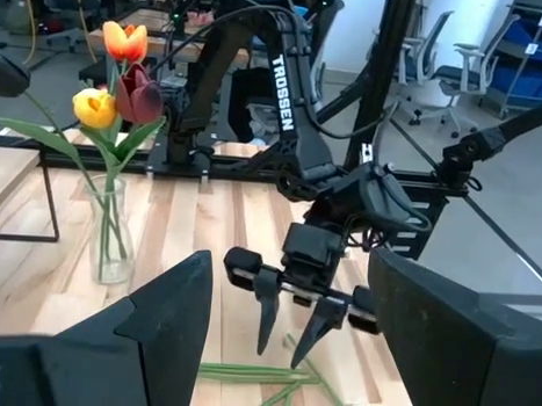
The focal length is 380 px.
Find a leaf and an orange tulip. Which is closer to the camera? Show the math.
Leaf: pixel (34, 131), depth ≈ 34.0 cm
Orange tulip: pixel (124, 40), depth ≈ 42.3 cm
Depths: 34.0 < 42.3
Answer: leaf
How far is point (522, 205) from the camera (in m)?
2.841
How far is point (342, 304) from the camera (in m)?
0.394
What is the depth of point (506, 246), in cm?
234.6
